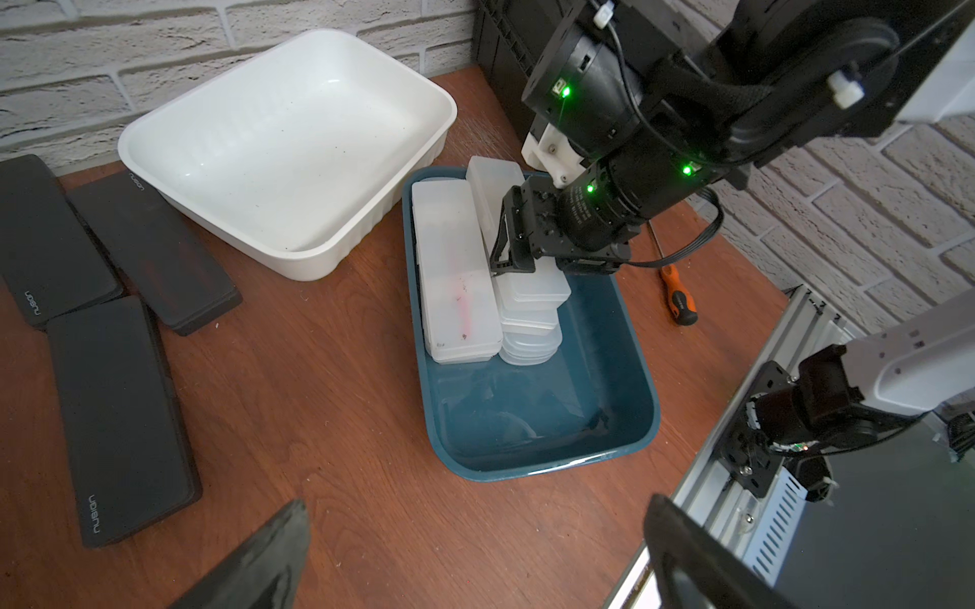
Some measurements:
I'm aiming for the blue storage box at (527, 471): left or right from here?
right
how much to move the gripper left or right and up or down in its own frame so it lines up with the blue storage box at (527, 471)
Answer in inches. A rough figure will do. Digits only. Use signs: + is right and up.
2, -7
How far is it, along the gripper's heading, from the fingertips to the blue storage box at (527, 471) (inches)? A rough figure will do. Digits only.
6
